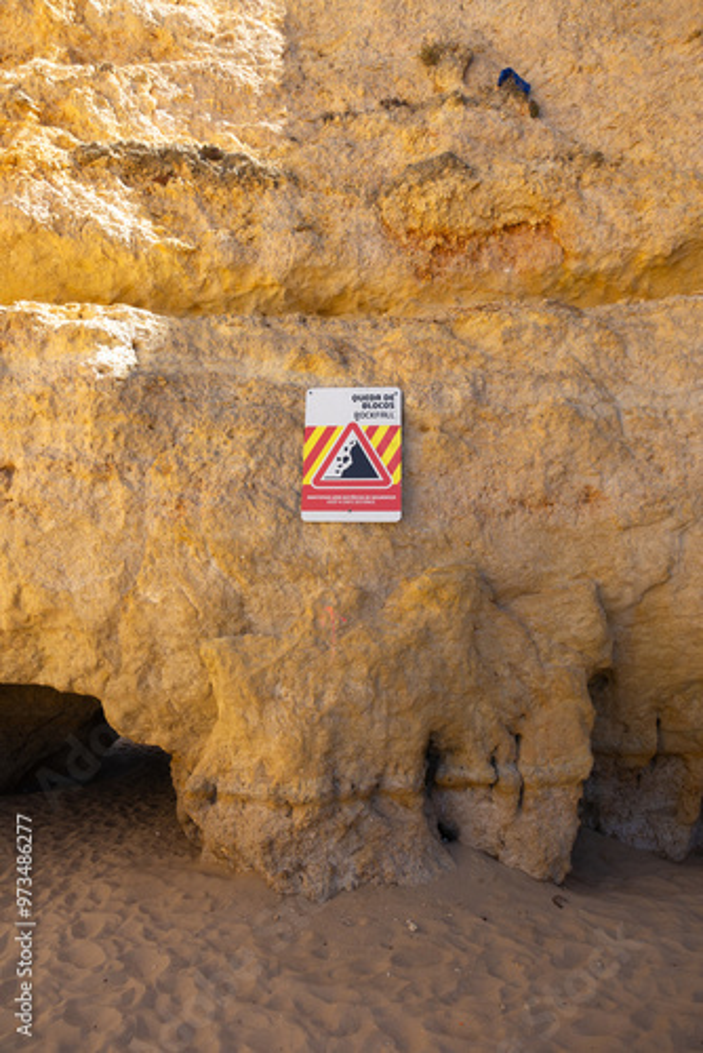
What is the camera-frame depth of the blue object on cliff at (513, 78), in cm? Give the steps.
Opposite edges: (497, 77), (531, 88)
Real size across the view ≈ 22.1 cm
Size in pixels = sqrt((531 - 497)^2 + (88 - 77)^2) = 36 px
Focal length ≈ 740 px
Depth = focal length * real size / size in pixels = 740 * 22.1 / 36 = 454.3 cm
